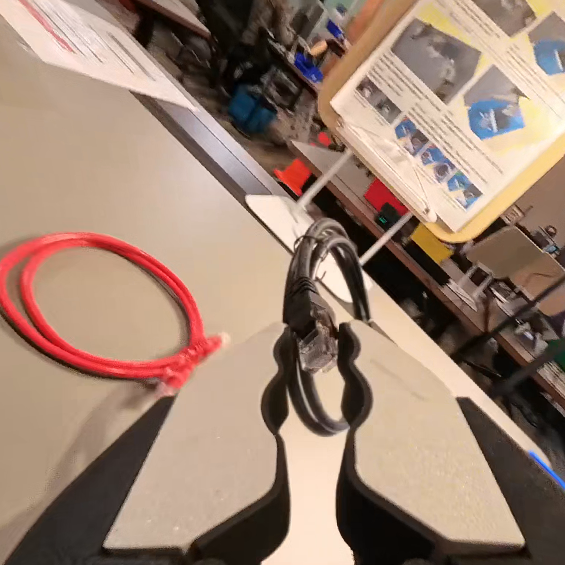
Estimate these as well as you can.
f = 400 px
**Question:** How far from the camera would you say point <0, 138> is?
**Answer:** 16.4 in

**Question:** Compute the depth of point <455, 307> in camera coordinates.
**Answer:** 65.9 in

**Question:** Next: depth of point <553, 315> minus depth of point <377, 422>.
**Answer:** 77.3 in

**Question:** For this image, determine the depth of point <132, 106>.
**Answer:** 25.8 in

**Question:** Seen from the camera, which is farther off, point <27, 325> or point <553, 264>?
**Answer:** point <553, 264>

